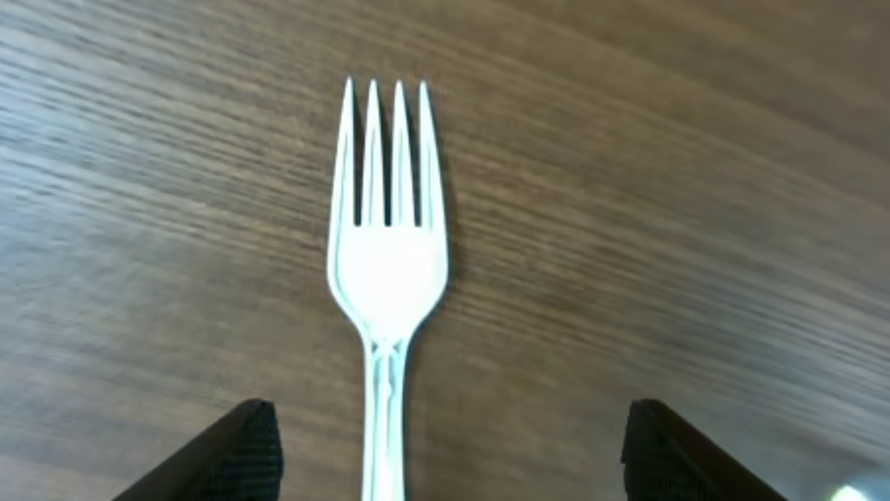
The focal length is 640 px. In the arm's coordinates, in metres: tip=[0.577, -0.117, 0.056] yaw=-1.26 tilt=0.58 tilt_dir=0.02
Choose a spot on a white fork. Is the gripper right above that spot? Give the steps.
White fork: at (385, 253)
Spot straight below the gripper: (407, 366)
Error right in the picture ~ -0.006 m
Error up in the picture ~ 0.027 m
Picture right, in the arm's axes = (cos(yaw), sin(yaw)) = (cos(-1.26), sin(-1.26)) = (0.306, -0.952)
Picture up, in the arm's axes = (-sin(yaw), cos(yaw)) = (0.952, 0.306)
Move = error right * picture right + error up * picture up = -0.006 * (0.306, -0.952) + 0.027 * (0.952, 0.306) = (0.024, 0.014) m
Target = tip + move = (0.577, -0.117) + (0.024, 0.014) = (0.601, -0.103) m
Distance to move = sqrt(0.024**2 + 0.014**2) = 0.028 m
Lined up (within 0.02 m)? 0.028 >= 0.02, so no
